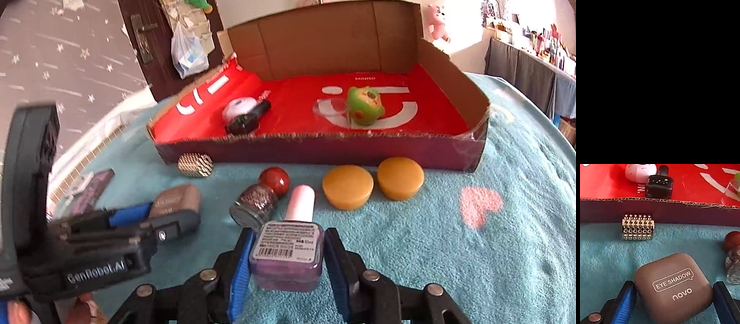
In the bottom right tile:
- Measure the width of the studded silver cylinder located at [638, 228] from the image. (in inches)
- 1.2in.
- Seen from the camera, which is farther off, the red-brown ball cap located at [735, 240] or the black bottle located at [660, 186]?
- The black bottle.
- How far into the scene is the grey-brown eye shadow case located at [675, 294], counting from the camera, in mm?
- 104mm.
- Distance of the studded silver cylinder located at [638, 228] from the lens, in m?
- 0.153m.
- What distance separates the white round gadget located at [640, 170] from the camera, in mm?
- 212mm.
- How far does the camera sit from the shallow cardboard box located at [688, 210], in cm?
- 16.5cm.
